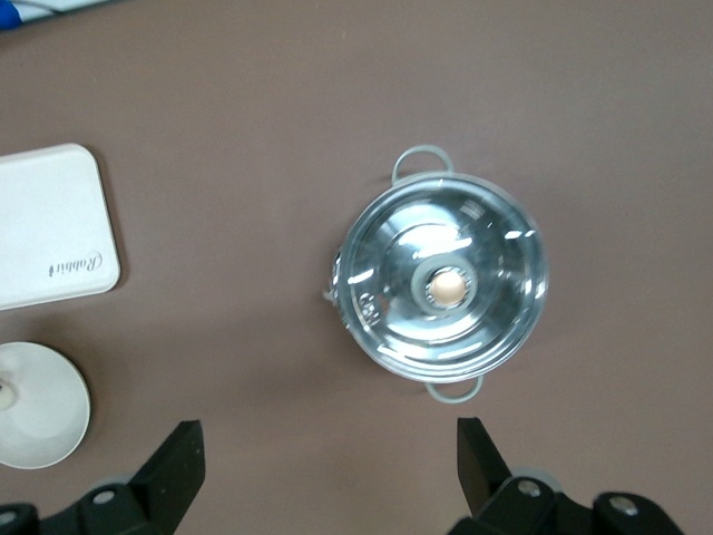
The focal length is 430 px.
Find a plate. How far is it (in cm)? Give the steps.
Location: (39, 406)
Edge pixels: (45, 347), (45, 467)
Size in pixels = 467 - 347 = 120 px
Physical size: about 18.5 cm
Depth = focal length * physical size / size in pixels = 430 * 18.5 / 120 = 66.3 cm
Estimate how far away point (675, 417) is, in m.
0.620
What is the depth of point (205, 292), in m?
0.637
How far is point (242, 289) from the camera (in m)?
0.634
